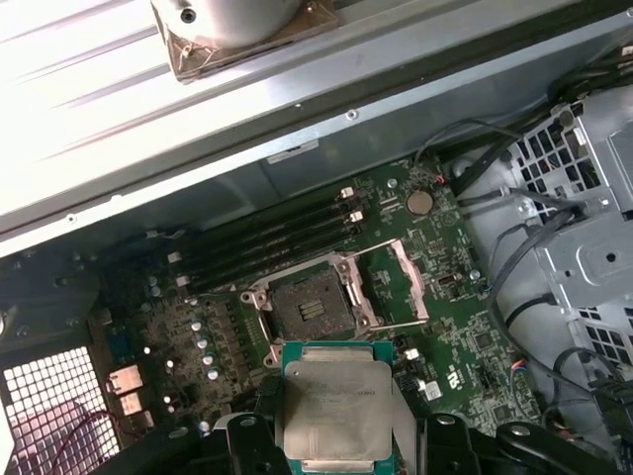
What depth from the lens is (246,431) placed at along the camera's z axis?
0.105 m

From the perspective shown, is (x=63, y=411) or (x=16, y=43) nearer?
(x=63, y=411)

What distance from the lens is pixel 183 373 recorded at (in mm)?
320

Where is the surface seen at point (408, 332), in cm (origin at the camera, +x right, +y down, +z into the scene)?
(7.7, 7.3, 31.8)

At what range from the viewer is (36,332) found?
0.758 feet

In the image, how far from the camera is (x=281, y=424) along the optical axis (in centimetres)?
14.6

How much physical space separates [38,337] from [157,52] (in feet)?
0.888

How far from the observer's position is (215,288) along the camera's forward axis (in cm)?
32.5

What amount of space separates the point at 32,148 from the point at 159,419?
0.271 meters

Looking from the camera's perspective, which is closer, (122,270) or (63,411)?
(63,411)

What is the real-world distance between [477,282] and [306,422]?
217 mm

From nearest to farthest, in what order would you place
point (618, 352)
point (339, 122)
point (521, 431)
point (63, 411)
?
1. point (521, 431)
2. point (339, 122)
3. point (63, 411)
4. point (618, 352)

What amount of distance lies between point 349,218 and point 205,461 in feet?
0.773

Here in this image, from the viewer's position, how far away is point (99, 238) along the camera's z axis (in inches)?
9.92

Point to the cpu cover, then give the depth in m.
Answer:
[410, 270], 0.318 m

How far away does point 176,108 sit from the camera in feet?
1.187

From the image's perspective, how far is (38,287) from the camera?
0.734 feet

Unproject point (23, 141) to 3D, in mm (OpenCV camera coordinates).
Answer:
(-270, -94, 361)
